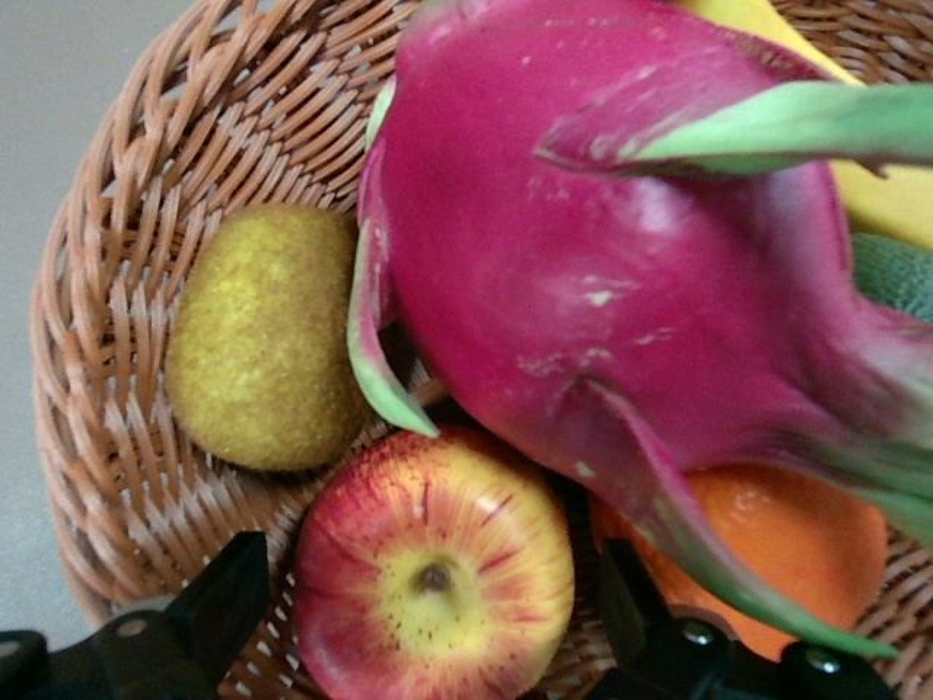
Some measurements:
If a banner gradually covered the image from the bottom up, which of the banana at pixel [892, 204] or the apple would be hidden first?
the apple
Viewed from the camera, which direction does the banana move if it trades places with the apple: right or left?
left
Is the list [the banana, the green fruit at pixel [260, 385]] already sorted by image x from largest to smallest, with x growing rightward?
yes
Suppose the green fruit at pixel [260, 385] is moved to where the apple now sits. Which way does it go in the image, right or left?
right
Which of the banana or the apple survives longer if the picture is cropped downward from its top?
the apple
